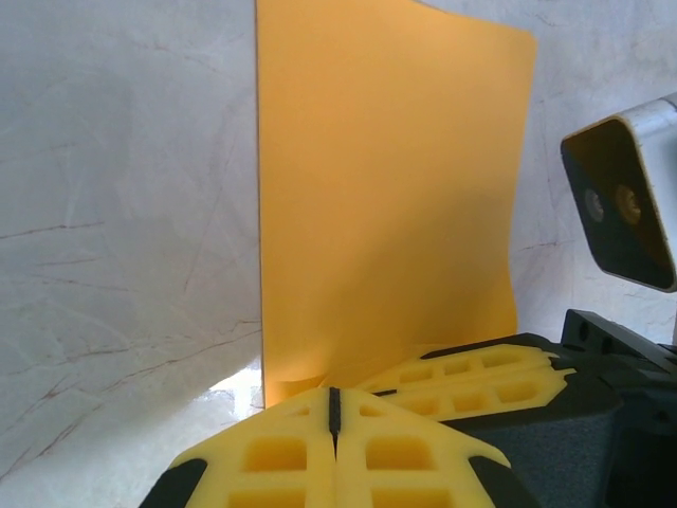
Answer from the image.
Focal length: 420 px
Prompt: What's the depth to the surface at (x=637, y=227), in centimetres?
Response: About 9.9 centimetres

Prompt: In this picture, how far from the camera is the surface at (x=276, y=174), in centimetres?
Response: About 9.4 centimetres

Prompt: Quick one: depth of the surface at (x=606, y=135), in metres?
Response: About 0.099 metres

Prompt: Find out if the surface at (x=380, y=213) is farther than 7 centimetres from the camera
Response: Yep

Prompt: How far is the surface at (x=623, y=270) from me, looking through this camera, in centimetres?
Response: About 11.2 centimetres

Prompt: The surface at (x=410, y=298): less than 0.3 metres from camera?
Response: Yep

